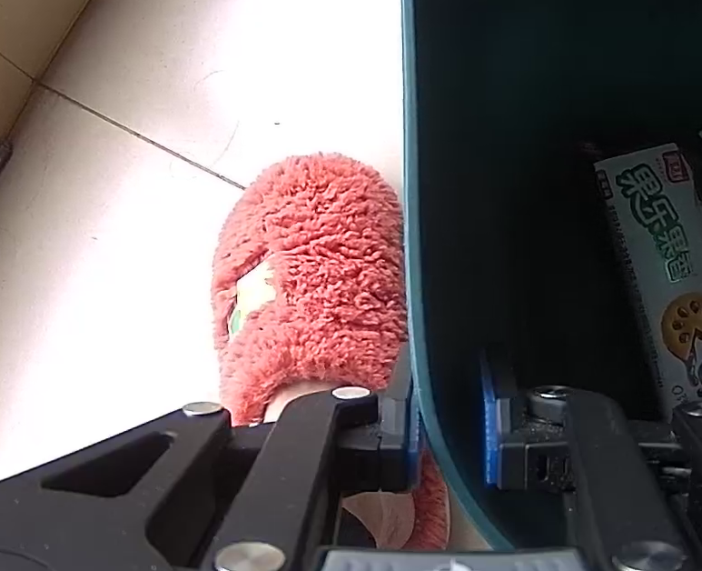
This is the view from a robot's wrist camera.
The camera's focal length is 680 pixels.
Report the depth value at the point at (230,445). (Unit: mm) About 97 millimeters.
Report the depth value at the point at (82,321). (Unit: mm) About 487 millimeters.
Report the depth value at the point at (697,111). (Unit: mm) About 339 millimeters.
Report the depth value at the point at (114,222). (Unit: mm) About 496 millimeters.
